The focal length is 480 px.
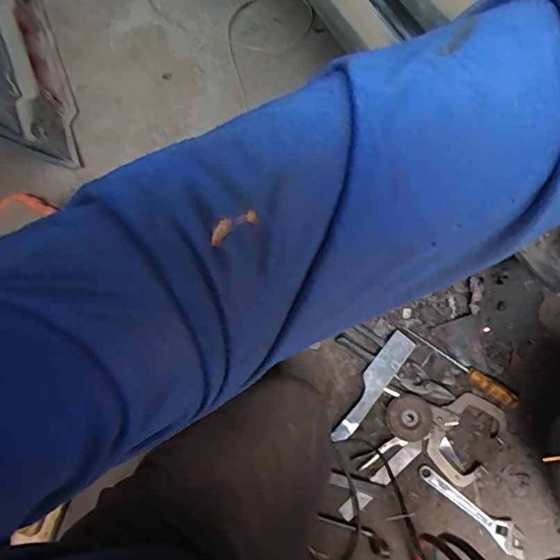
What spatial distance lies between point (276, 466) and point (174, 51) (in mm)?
1088

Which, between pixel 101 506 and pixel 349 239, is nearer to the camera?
pixel 349 239

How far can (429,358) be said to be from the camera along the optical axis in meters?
0.95

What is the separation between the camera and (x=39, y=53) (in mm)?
1177

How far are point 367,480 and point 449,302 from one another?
386mm

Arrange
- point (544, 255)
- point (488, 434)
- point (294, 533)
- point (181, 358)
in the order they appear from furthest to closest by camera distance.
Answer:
point (488, 434)
point (294, 533)
point (544, 255)
point (181, 358)

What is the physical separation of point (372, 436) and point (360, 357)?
0.493 feet

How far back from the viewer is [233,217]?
17.5cm

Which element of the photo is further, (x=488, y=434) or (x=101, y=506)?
(x=488, y=434)

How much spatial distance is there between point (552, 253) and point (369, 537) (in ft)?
1.91

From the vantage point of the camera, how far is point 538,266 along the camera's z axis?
0.54 m

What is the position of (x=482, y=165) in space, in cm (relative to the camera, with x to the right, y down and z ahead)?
(7.8, -4.4, 18.7)

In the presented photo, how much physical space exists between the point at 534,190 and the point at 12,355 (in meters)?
0.21

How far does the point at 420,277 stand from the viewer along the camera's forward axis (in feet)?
0.74

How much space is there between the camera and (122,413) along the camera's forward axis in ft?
0.57

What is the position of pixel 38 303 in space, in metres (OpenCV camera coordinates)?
(-0.082, 0.008, 0.165)

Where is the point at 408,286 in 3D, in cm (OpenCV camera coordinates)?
(6.1, 0.3, 22.8)

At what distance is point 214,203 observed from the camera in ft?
0.57

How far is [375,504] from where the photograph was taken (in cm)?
85.6

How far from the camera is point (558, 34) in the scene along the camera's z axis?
18.6 centimetres

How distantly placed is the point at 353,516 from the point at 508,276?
544 millimetres

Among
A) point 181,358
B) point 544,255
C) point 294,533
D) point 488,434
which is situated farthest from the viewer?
point 488,434
